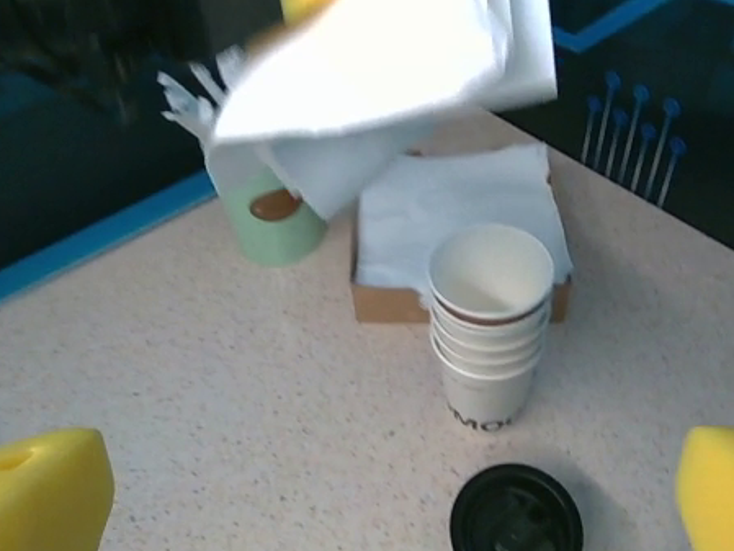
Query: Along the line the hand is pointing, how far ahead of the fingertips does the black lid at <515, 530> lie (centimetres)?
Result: Approximately 23.8 centimetres
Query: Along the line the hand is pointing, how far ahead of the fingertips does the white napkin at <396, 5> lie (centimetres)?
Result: Approximately 15.9 centimetres
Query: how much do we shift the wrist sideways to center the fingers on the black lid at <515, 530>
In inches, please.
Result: Right 3.6 inches
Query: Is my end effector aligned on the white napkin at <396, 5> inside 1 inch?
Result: No
